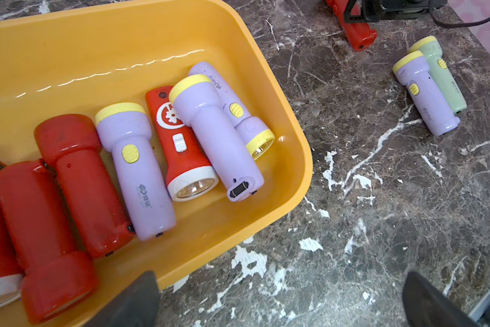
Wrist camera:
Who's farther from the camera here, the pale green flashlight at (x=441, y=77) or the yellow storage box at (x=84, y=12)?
I'd go with the pale green flashlight.
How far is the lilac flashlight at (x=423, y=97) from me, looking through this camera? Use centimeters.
Around 36.5cm.
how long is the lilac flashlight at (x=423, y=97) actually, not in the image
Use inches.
I make the lilac flashlight at (x=423, y=97) about 4.7in.
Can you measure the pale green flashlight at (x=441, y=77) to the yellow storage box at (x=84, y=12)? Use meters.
Around 0.447m, point to point.
